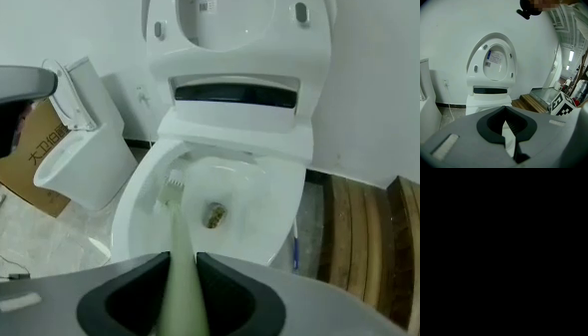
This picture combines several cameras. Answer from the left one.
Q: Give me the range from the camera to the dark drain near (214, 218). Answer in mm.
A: Around 517 millimeters.
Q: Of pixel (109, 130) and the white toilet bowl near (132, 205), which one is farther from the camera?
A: Pixel (109, 130).
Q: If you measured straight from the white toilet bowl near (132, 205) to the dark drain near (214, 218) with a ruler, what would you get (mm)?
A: Around 300 millimeters.
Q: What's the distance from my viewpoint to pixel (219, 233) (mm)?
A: Around 456 millimeters.
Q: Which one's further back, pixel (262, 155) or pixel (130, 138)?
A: Pixel (130, 138).
